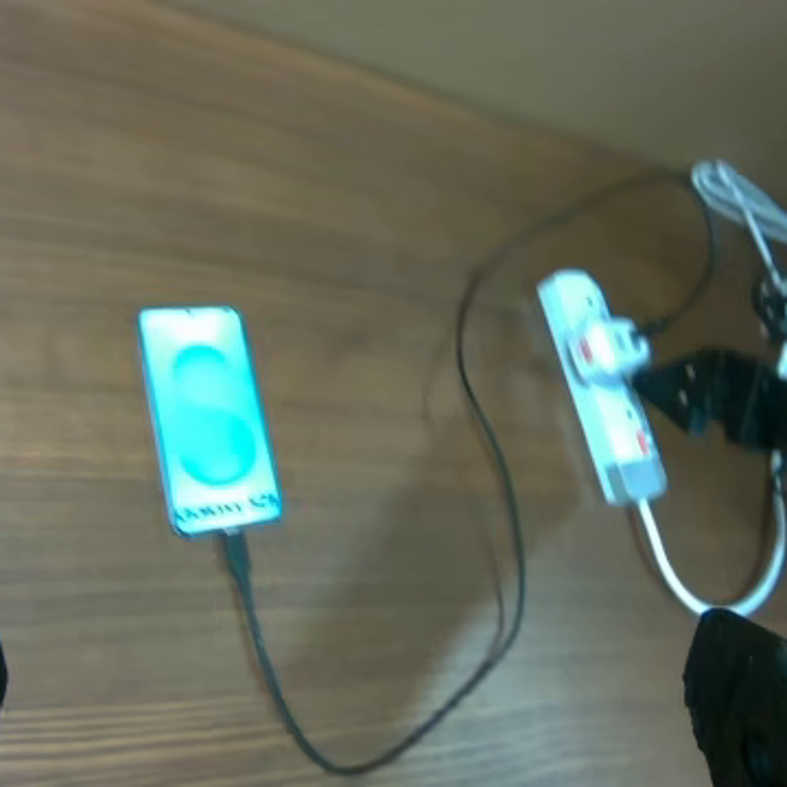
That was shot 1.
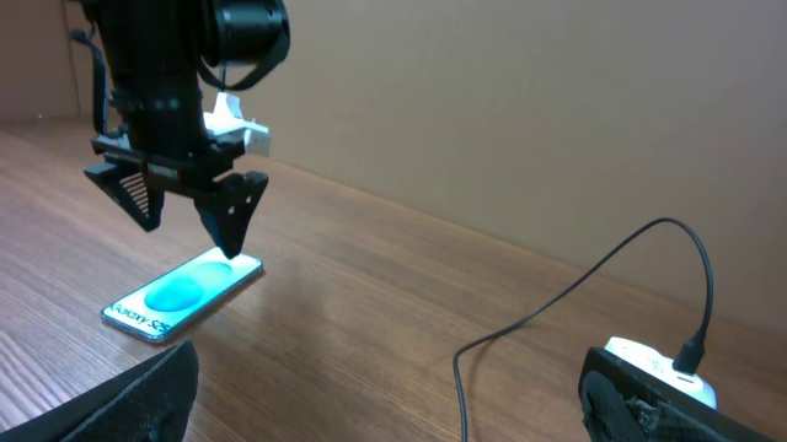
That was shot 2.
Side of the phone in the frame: left.
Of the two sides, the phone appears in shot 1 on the left.
